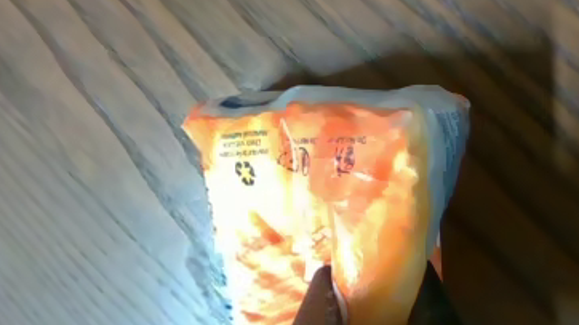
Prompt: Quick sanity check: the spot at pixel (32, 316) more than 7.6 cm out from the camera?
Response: Yes

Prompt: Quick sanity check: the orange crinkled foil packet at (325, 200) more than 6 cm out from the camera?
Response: Yes

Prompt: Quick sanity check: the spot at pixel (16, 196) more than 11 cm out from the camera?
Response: Yes

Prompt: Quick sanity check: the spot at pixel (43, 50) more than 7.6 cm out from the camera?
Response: Yes

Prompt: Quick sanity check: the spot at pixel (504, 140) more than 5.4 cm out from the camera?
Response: Yes

